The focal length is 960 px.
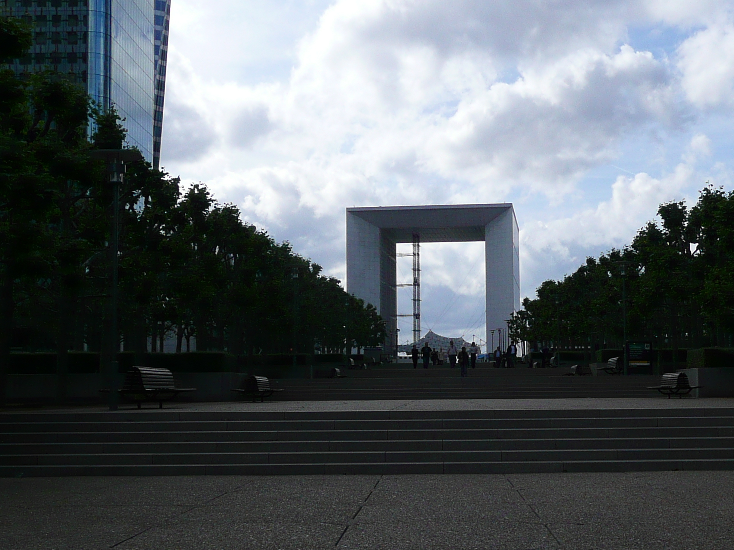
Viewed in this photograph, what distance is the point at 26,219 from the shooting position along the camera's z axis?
21958 mm

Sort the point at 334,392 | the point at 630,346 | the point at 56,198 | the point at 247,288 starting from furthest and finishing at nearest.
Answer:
the point at 630,346
the point at 247,288
the point at 334,392
the point at 56,198

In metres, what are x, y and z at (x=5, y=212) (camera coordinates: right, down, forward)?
(-9.30, -1.60, 25.70)

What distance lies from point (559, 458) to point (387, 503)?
4773 mm

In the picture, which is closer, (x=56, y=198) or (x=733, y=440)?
(x=733, y=440)

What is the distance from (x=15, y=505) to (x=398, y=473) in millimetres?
5401

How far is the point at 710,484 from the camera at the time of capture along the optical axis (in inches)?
470

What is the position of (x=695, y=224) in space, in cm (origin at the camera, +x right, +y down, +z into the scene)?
(1470, -228, 4222)

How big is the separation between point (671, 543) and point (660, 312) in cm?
4630

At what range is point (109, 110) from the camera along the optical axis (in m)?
30.9

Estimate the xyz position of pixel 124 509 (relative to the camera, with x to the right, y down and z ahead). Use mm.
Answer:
(-2597, 2532, 10429)

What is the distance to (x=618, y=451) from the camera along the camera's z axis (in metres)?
14.7

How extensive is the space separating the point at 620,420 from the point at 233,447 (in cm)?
660

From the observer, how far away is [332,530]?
8706 millimetres

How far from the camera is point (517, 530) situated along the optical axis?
849 cm

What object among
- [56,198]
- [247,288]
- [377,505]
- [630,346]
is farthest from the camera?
[630,346]

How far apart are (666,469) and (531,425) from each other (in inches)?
114

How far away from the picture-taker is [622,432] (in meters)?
15.7

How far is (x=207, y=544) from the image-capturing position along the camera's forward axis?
8.03 m

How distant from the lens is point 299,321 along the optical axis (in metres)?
55.4

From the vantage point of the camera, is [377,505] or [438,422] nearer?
[377,505]

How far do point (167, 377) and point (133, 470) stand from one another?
335 inches

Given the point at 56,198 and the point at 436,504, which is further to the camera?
the point at 56,198
